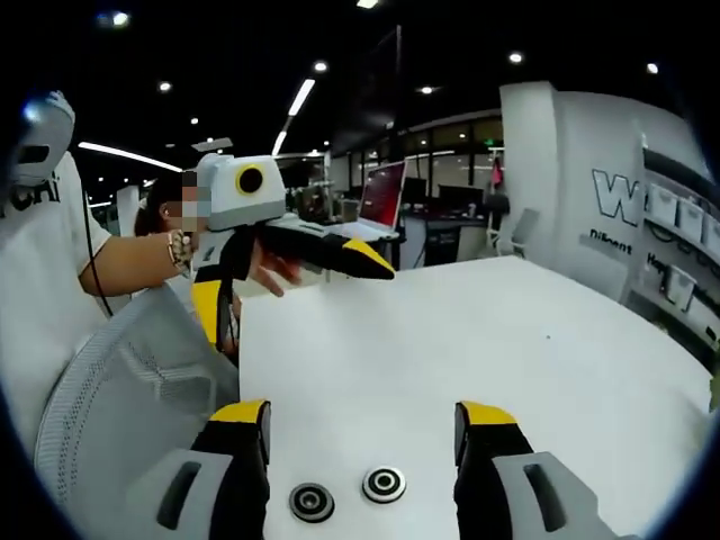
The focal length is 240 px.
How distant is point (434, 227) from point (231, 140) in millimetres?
4061

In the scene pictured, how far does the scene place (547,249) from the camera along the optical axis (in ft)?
4.90

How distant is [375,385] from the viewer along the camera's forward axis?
32.3 cm

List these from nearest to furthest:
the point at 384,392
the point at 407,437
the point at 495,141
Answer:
1. the point at 407,437
2. the point at 384,392
3. the point at 495,141

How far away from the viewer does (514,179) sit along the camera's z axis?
1.74 m

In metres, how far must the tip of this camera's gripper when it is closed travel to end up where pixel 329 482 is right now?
0.16

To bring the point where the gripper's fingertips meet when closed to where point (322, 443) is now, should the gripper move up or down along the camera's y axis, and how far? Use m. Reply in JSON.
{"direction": "down", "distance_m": 0.121}

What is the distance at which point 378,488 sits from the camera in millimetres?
163

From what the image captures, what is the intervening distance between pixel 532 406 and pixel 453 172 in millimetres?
3809

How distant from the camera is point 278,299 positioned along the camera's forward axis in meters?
0.57

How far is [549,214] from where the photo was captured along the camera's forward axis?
1449 mm

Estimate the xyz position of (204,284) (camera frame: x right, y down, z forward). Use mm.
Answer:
(-109, -1, 137)

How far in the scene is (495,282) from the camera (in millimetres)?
687

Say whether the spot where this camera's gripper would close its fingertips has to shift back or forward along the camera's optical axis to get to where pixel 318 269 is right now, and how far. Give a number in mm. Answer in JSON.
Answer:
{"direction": "forward", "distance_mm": 88}

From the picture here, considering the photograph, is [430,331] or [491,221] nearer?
[430,331]

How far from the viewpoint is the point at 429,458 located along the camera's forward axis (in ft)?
0.68

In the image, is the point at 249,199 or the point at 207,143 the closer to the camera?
the point at 249,199

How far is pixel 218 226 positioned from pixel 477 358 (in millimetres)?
416

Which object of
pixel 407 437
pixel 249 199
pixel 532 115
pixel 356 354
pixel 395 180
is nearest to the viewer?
pixel 249 199

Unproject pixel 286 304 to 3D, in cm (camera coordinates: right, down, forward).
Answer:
(-18.6, 4.5, 55.6)

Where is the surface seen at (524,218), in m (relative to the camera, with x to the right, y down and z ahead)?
(1.435, -0.595, 1.698)

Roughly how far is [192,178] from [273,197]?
8.4cm

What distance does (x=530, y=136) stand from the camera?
56.01 inches

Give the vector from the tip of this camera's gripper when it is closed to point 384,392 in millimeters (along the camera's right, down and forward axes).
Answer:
(26, 87, 185)

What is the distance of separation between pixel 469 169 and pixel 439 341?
11.339 feet

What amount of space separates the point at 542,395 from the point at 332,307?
464 mm

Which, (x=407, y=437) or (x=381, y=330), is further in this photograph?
(x=381, y=330)
